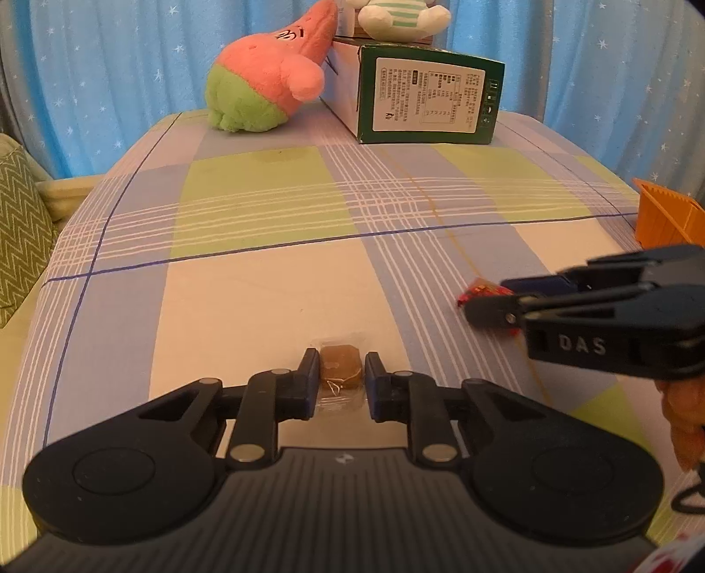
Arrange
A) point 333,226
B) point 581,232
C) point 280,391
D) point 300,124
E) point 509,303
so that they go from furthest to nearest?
point 300,124 > point 581,232 > point 333,226 > point 509,303 > point 280,391

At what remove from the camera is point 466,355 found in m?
0.180

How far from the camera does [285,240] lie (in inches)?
9.60

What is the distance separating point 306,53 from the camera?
37.8cm

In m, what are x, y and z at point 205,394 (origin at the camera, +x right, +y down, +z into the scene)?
(-0.039, 0.033, 0.084)

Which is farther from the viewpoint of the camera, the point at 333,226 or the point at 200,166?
the point at 200,166

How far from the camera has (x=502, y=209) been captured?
29.2 cm

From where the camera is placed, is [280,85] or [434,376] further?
[280,85]

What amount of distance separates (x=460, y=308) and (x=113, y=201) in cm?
34.4

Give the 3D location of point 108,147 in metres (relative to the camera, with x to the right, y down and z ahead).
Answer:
(-0.742, -0.413, 0.785)

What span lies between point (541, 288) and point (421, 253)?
0.094 meters

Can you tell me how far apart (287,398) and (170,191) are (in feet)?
0.932

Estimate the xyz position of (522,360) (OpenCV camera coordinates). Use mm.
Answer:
(110, 50, 177)

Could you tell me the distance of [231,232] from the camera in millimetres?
249

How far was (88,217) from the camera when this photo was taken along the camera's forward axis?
0.262 m

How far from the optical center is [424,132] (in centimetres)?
38.2

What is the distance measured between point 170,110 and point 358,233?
759 millimetres

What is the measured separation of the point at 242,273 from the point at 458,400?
170mm

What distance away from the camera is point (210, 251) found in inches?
9.20

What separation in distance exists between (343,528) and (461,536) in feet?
0.062

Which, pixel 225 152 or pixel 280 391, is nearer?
pixel 280 391

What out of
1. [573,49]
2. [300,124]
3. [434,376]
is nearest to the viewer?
[434,376]

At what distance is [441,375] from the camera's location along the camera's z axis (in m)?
0.171
